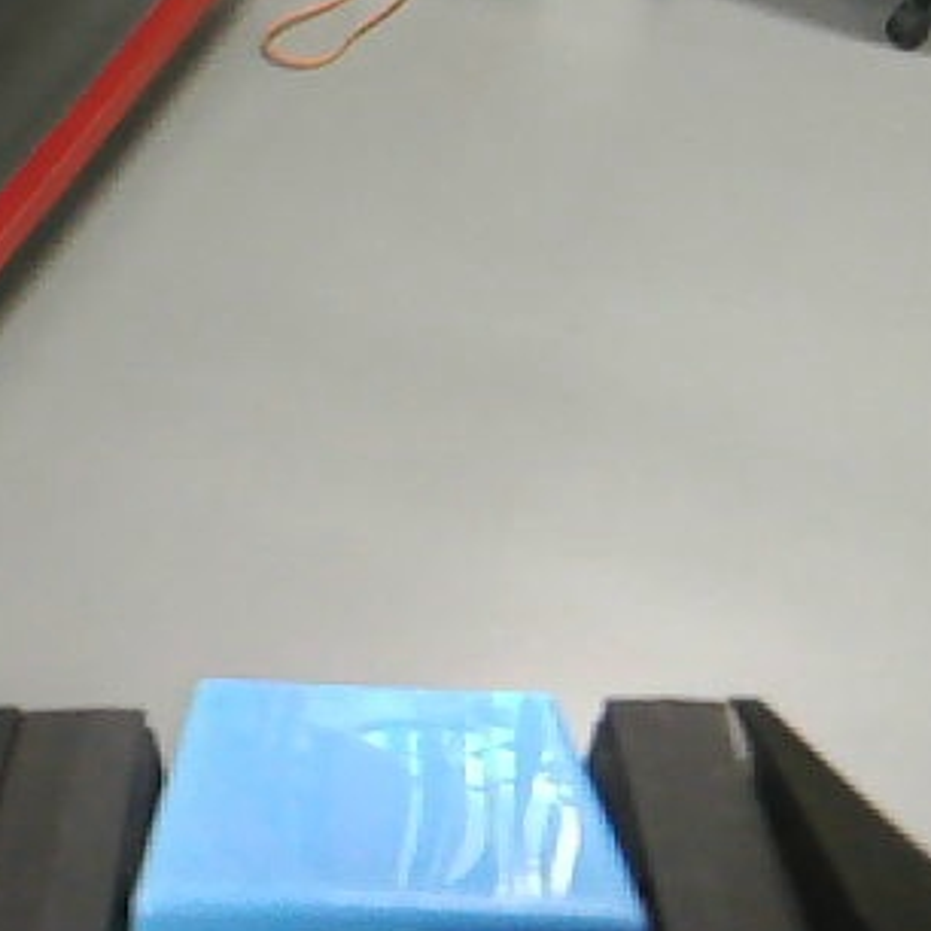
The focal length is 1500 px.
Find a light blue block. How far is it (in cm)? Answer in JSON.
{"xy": [330, 810], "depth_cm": 9.7}
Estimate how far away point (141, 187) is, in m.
1.820
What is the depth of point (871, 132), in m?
1.896
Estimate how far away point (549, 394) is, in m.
1.591
